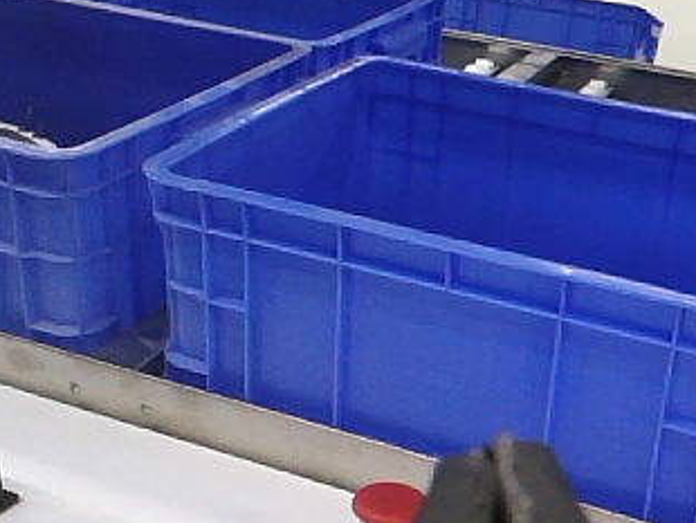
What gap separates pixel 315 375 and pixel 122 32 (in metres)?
0.519

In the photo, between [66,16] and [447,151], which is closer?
[447,151]

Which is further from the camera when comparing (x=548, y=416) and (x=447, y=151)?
(x=447, y=151)

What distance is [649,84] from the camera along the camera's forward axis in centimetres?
124.7

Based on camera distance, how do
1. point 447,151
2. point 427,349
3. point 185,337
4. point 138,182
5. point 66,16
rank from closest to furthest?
point 427,349
point 185,337
point 138,182
point 447,151
point 66,16

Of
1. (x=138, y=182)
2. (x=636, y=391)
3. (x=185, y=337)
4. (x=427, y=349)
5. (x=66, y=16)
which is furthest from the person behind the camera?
(x=66, y=16)

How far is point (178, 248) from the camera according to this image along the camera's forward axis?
68.7cm

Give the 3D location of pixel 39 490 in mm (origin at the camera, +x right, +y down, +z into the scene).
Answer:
(-174, 130, 665)

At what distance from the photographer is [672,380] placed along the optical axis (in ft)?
1.814

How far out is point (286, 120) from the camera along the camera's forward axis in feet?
2.645

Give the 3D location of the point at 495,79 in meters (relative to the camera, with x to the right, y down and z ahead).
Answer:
(0.111, -0.138, 0.825)

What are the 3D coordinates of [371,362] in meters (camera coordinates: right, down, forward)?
(0.014, 0.059, 0.648)

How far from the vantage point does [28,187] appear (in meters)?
0.736

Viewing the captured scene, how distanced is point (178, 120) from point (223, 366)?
0.191 metres

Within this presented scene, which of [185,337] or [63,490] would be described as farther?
[185,337]

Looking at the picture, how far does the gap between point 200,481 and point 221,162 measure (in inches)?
8.09

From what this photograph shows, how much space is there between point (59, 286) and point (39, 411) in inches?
3.25

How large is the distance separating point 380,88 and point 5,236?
0.964ft

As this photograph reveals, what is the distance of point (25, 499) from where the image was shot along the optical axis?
0.656 m

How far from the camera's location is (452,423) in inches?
25.12

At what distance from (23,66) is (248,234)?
572 millimetres

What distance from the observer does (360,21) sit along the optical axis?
1.157 meters

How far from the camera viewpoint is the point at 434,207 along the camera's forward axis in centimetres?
88.3
